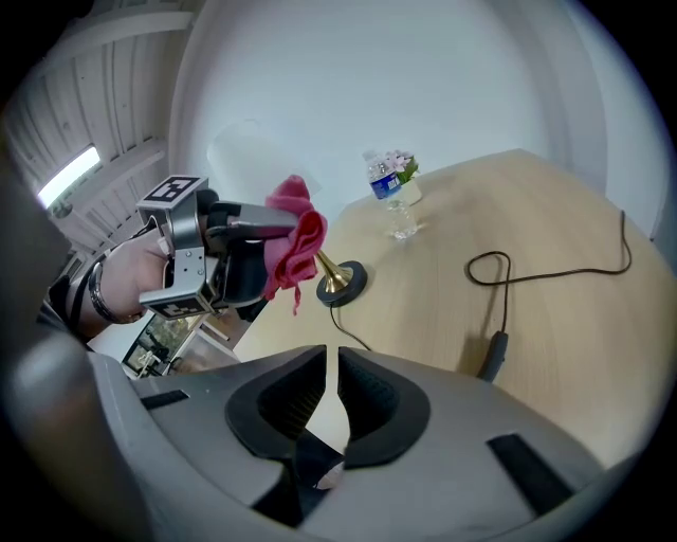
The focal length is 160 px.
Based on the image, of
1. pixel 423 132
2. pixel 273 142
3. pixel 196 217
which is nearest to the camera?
pixel 196 217

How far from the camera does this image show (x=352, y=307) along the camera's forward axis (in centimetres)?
31.7

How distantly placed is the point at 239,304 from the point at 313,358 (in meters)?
0.12

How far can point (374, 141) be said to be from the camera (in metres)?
0.68

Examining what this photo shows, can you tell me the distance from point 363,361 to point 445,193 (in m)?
0.58

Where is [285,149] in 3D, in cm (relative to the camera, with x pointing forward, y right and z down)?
(89.1, -32.9, -78.7)

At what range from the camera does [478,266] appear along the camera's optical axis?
0.696ft

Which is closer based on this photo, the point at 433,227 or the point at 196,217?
the point at 196,217

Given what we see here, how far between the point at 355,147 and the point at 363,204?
0.32 m

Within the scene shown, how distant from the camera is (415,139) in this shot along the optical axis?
0.59 meters

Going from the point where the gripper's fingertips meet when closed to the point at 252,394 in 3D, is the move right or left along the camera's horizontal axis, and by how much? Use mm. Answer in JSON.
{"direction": "left", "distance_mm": 25}

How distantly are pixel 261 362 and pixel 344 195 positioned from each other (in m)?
1.05

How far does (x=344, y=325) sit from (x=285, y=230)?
0.696ft

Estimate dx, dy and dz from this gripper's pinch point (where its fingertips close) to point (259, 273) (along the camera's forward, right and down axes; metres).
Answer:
(0.058, -0.075, -0.047)

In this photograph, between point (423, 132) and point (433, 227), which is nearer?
point (433, 227)

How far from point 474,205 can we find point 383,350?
0.41 metres

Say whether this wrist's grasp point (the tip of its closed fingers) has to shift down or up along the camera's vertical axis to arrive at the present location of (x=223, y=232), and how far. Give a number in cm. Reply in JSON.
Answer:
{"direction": "up", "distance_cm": 8.8}

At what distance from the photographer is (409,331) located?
0.21 meters

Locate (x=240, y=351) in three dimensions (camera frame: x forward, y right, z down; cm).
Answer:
(40.9, -28.4, 25.4)

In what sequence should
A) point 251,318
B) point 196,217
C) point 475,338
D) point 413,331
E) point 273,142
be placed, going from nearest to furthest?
1. point 196,217
2. point 475,338
3. point 413,331
4. point 273,142
5. point 251,318

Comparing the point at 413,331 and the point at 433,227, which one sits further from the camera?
the point at 433,227

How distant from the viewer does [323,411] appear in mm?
184

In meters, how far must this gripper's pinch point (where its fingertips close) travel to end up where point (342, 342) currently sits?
0.18

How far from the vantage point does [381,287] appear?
1.031 ft

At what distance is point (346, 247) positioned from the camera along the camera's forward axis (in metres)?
0.55

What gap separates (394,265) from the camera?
34.2cm

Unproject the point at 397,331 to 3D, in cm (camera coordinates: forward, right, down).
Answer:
(22.5, 9.6, 9.8)
